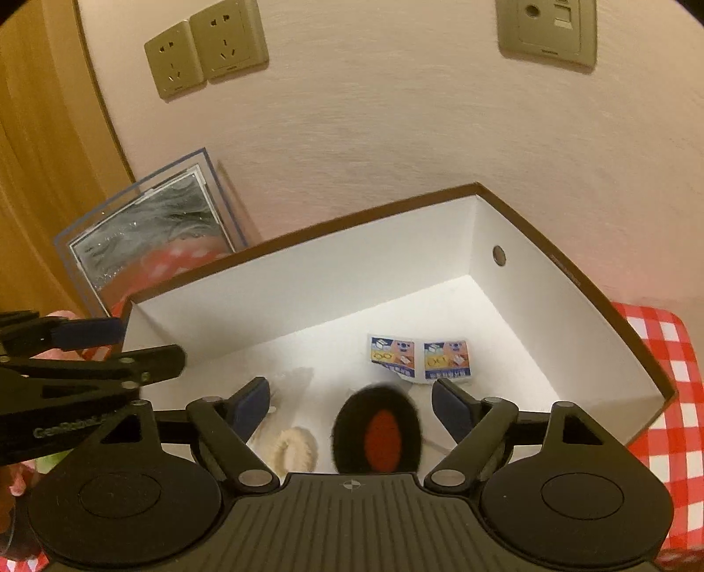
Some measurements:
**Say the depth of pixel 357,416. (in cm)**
25.7

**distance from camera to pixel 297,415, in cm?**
26.7

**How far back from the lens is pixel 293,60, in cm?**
24.2

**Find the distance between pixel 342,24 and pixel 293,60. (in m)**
0.060

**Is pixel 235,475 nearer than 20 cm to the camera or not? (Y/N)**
Y

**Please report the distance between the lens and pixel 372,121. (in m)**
0.267

